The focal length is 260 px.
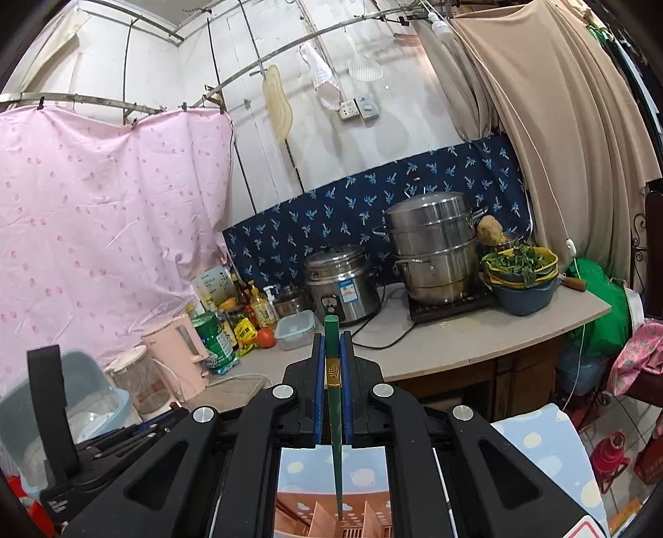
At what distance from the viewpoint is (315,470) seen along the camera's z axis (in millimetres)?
398

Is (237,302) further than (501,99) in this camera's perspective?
Yes

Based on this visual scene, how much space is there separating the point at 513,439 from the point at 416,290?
0.55 m

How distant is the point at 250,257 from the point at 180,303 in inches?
17.85

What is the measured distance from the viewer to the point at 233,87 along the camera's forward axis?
107.2 centimetres

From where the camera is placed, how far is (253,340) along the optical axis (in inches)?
38.34

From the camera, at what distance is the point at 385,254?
1.11 metres

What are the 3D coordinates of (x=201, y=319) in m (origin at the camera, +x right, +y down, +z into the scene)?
(-0.469, 0.146, 0.823)

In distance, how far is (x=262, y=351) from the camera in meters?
0.93

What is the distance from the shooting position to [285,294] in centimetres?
116.4

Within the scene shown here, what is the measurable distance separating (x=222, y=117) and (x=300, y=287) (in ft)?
3.31

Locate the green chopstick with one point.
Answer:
[335, 414]

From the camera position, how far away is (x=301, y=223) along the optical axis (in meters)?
1.14

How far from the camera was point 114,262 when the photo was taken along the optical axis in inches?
24.44

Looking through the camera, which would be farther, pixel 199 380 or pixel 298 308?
pixel 298 308

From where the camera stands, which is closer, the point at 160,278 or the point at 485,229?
the point at 485,229

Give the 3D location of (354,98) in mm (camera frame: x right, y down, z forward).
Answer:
(97, -839, 985)

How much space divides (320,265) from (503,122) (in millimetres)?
946
